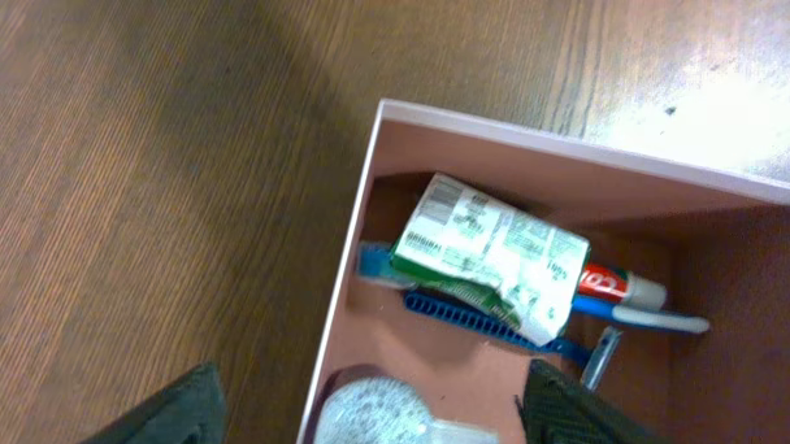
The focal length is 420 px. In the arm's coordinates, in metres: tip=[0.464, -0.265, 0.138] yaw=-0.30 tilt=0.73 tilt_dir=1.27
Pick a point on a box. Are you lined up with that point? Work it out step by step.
Box: pixel (681, 221)
Spot straight below the gripper: (373, 364)
Offset right in the picture ≈ 0.165 m
Offset up in the picture ≈ 0.074 m
Picture right, in the arm's axes = (cos(yaw), sin(yaw)) = (cos(-0.30), sin(-0.30)) = (0.955, -0.296)
Picture up, in the arm's axes = (-sin(yaw), cos(yaw)) = (0.296, 0.955)
Move = offset right × picture right + offset up × picture up = 0.165 × (0.955, -0.296) + 0.074 × (0.296, 0.955) = (0.179, 0.022) m
Target = tip + move = (0.464, -0.265) + (0.179, 0.022) = (0.643, -0.243) m
Distance to move = √(0.179² + 0.022²) = 0.180 m
Lined up (within 0.02 m)? 0.180 ≥ 0.02, so no
